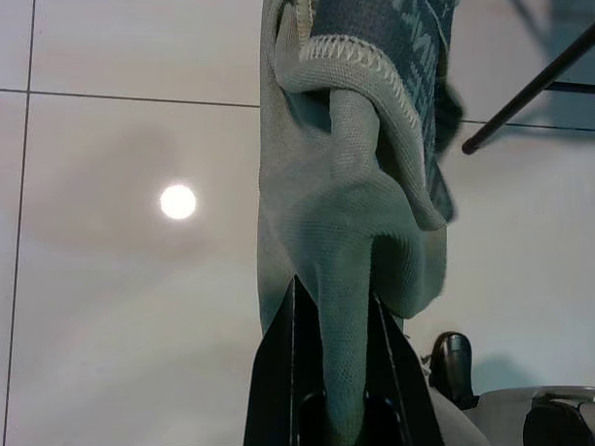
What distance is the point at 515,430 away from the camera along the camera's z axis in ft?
1.46

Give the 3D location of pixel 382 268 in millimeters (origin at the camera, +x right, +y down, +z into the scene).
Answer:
(20, 11, 92)

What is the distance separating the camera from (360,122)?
0.08 m

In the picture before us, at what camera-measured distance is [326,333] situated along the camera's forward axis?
0.07 metres

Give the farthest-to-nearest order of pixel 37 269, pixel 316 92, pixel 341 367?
pixel 37 269, pixel 316 92, pixel 341 367

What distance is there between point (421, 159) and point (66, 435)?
82.3cm

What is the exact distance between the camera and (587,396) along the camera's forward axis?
1.233ft

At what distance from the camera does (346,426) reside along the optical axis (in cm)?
6.6

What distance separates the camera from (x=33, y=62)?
72.2 centimetres

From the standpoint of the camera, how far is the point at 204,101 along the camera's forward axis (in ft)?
2.39

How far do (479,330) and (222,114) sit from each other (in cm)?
62.3

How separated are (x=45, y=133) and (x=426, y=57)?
78.8 centimetres

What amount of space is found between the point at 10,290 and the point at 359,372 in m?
0.81

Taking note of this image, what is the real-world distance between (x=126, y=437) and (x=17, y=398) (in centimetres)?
19.8

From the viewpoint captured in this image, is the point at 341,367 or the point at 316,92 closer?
the point at 341,367

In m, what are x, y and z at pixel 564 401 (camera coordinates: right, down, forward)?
(0.263, 0.176, 0.383)

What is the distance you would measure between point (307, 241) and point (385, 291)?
36mm

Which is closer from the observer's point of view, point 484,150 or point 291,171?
point 291,171

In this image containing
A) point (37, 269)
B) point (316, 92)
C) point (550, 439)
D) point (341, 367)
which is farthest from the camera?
point (37, 269)

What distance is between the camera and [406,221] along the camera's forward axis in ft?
0.27

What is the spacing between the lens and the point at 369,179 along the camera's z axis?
74 millimetres

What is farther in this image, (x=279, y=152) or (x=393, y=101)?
(x=279, y=152)

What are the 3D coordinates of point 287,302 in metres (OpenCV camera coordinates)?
(-0.002, 0.016, 0.080)
